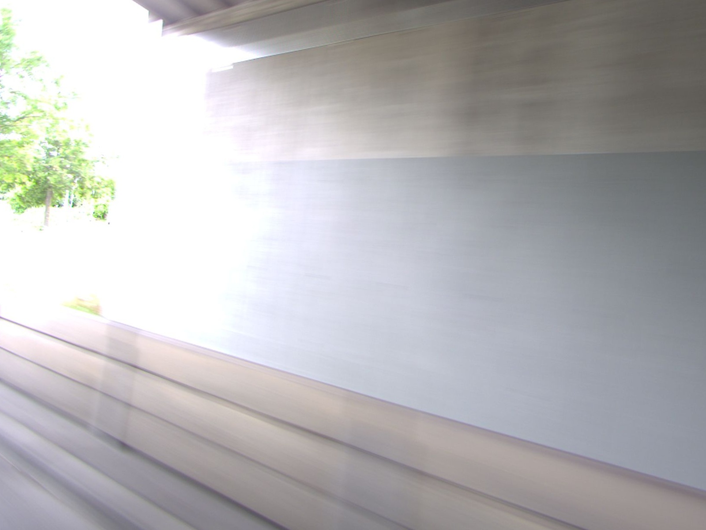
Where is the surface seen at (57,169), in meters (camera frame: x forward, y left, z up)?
(29.27, 18.78, 5.84)

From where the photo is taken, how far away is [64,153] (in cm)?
2924

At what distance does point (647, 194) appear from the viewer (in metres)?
3.45

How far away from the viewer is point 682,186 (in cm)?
334

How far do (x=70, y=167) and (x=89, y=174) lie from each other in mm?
3567

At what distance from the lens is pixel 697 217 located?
327 cm

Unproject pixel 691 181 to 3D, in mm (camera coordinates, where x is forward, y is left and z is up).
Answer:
(3306, -2686, 634)

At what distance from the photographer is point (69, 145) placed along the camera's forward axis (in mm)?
29601

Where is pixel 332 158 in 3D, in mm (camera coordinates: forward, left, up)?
(5266, 225, 1214)

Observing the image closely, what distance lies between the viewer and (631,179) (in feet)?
11.6

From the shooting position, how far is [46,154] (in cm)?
3043

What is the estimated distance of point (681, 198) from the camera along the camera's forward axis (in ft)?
10.9

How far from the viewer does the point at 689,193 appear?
331 centimetres
